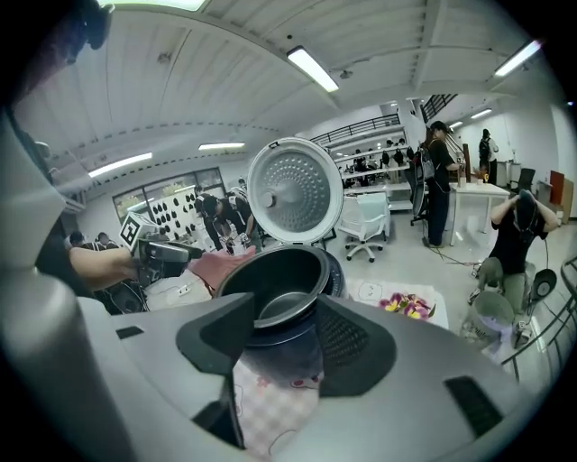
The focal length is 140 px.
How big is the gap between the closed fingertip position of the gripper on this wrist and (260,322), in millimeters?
96

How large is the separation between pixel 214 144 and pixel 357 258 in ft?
11.77

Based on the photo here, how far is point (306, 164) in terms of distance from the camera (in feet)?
0.95

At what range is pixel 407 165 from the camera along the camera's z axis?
6.279 feet

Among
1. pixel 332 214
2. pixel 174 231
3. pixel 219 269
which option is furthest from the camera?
pixel 174 231

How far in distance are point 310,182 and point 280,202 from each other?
100mm

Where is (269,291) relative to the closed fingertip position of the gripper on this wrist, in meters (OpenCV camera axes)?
(-0.046, 0.120, 0.256)

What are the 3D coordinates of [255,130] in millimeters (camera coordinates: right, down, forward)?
(-885, -2721, 3210)

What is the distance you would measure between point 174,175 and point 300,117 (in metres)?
4.09

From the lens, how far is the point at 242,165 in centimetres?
498.3

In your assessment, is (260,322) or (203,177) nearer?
(260,322)

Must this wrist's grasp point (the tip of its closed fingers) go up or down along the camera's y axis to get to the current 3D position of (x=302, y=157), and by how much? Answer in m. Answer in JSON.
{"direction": "up", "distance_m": 0.215}

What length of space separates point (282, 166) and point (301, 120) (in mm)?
4198

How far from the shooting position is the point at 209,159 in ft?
13.24

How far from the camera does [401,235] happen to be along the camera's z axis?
1.79 meters

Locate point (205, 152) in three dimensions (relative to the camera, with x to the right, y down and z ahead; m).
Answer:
(-2.554, -2.393, 3.500)

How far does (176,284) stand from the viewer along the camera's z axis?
95.48 inches

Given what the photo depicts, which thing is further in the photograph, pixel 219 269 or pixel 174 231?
pixel 174 231

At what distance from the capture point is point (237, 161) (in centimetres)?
480.9

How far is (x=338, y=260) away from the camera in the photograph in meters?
1.83

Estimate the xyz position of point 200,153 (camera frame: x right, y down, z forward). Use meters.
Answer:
(-2.691, -2.335, 3.469)

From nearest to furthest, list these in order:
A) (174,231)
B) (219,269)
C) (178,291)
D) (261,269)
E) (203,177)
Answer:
(261,269)
(219,269)
(178,291)
(174,231)
(203,177)

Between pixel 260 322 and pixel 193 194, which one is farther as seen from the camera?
pixel 193 194

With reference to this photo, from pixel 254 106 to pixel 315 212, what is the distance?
310.6 cm

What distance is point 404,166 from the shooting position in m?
1.97

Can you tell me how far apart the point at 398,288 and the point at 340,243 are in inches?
76.14

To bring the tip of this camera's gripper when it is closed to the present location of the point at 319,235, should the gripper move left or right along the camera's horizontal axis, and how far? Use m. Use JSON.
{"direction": "right", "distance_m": 0.084}
